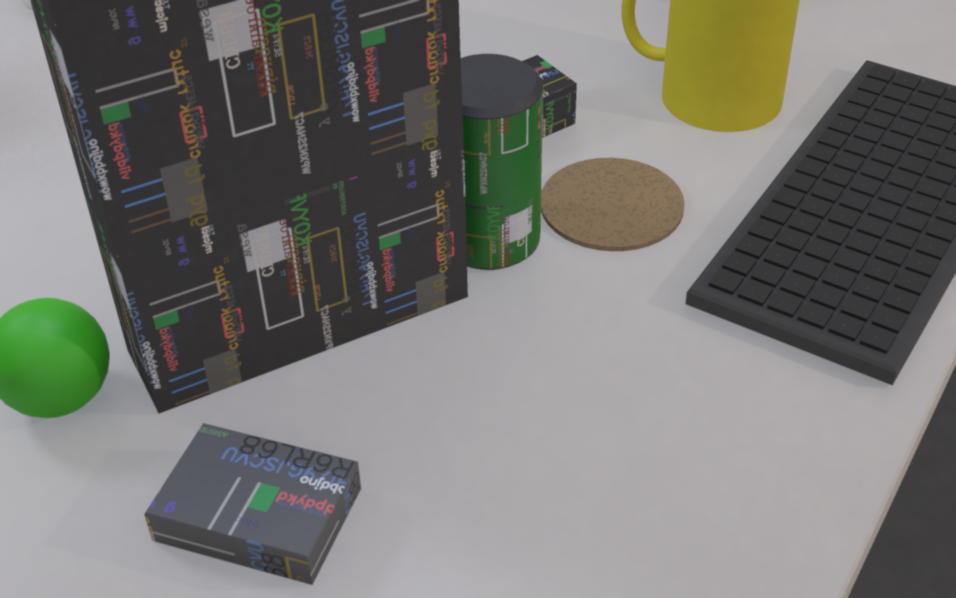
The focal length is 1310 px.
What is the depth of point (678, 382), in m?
0.75
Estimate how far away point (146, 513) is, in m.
0.66
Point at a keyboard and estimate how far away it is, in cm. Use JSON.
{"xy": [850, 229], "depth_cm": 82.4}
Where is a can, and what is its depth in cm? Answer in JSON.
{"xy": [501, 159], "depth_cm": 76.5}
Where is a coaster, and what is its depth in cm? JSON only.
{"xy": [612, 204], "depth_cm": 86.8}
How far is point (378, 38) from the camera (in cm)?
66.0
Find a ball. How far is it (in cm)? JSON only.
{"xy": [51, 357], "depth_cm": 69.8}
